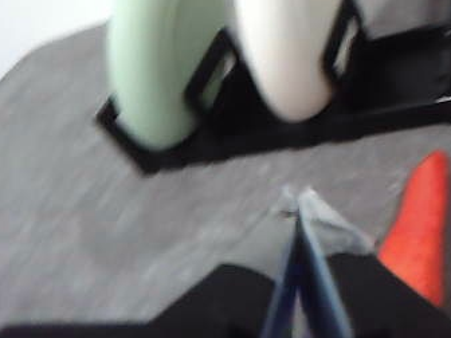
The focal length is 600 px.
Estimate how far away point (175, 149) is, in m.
0.554
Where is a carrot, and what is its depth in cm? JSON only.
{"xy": [412, 247], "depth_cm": 34.1}
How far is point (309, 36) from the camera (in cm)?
43.5
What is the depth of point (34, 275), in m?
0.543
